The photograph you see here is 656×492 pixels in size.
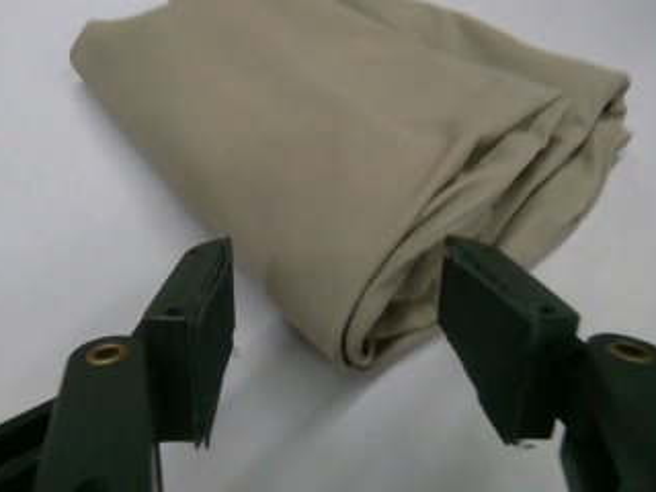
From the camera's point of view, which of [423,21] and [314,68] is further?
[423,21]

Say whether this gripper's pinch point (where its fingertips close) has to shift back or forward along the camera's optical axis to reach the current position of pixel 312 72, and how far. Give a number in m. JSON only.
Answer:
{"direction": "forward", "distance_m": 0.019}

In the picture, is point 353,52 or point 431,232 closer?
point 431,232

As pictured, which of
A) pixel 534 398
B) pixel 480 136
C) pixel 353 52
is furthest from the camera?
pixel 353 52

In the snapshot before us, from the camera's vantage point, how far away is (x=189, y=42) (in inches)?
5.92

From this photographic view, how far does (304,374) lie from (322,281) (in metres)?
0.044

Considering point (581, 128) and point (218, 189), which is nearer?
point (218, 189)

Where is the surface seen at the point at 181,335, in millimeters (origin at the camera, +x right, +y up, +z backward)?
(-23, -14, -67)

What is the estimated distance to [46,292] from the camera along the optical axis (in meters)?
0.136

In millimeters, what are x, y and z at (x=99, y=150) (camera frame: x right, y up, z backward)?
(-92, 38, -171)

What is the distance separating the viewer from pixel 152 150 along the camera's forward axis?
0.478 ft

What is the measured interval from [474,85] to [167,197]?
0.358 ft

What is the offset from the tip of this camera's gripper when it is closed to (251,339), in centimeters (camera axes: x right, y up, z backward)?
(-2.3, -2.0, -1.8)

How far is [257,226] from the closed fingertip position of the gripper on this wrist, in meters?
0.025

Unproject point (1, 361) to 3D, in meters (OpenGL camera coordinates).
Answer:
(-0.097, -0.034, -0.123)

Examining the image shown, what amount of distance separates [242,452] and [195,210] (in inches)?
2.65

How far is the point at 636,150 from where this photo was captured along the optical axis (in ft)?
0.595

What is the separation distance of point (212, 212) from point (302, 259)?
3.5 centimetres

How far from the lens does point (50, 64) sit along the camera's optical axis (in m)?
0.200

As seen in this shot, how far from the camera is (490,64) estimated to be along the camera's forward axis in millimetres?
177

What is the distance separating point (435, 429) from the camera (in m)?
0.120

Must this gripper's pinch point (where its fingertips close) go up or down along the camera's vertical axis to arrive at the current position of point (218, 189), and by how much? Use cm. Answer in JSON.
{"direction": "up", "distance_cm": 2.2}

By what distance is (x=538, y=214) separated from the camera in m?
0.132

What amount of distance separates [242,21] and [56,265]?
10.7cm

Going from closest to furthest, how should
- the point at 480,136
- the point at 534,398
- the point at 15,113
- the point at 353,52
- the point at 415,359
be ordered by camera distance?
the point at 534,398 → the point at 480,136 → the point at 415,359 → the point at 353,52 → the point at 15,113

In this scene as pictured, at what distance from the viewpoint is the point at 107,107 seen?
0.166m

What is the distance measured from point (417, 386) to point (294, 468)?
40 mm
